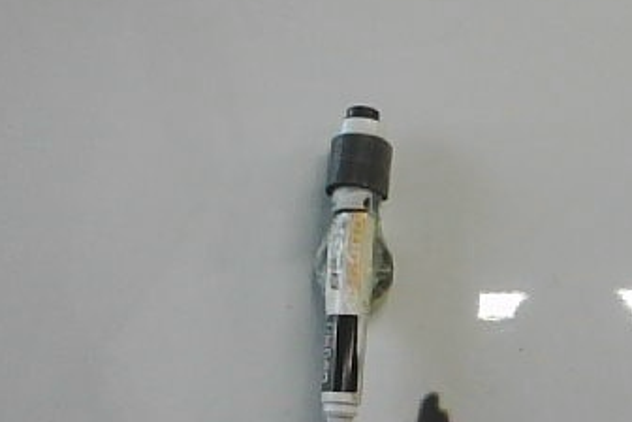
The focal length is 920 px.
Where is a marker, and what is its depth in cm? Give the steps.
Pixel: (352, 257)
Edge pixels: (355, 106), (355, 417)
Size in the image = 417 - 106 = 311 px
True size ≈ 11.7 cm
Distance = focal length × true size / size in the image = 920 × 11.7 / 311 = 34.6 cm
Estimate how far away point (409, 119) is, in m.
0.372
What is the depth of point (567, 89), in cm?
37.3
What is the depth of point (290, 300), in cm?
36.4
